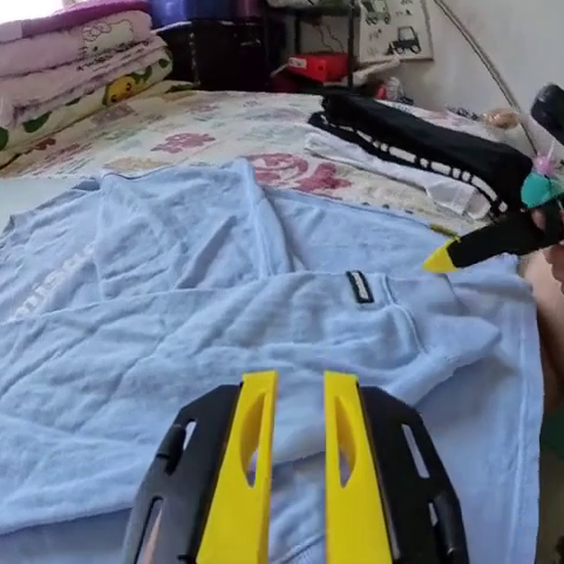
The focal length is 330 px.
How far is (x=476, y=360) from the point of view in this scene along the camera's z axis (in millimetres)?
254

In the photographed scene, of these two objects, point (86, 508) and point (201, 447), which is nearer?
point (201, 447)

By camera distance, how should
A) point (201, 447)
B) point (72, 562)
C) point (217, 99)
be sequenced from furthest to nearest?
1. point (217, 99)
2. point (72, 562)
3. point (201, 447)

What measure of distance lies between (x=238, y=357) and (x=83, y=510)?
0.158 m

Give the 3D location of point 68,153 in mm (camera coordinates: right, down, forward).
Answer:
(-638, -428, 877)

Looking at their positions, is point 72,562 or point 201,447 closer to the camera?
point 201,447

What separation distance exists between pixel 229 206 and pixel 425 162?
38.0cm

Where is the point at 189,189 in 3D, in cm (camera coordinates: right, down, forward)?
(-13.2, -13.7, 47.1)

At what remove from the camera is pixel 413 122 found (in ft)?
2.158

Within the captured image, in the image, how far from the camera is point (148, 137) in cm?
84.6

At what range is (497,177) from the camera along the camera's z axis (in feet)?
1.746

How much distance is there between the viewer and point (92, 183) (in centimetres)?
54.7

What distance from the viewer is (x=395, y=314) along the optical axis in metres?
0.271

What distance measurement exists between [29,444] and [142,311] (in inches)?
6.16

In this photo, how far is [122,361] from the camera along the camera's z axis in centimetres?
25.6

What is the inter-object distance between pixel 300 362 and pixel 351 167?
507 millimetres

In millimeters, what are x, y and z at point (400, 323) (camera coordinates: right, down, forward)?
(99, 32, 265)

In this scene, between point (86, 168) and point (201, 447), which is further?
point (86, 168)

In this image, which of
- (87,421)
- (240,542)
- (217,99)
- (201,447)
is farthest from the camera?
(217,99)

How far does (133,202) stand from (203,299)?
0.794 feet

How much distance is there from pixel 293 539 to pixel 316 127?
706mm

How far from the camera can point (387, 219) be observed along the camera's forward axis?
0.457m

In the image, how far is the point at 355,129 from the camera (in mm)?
633
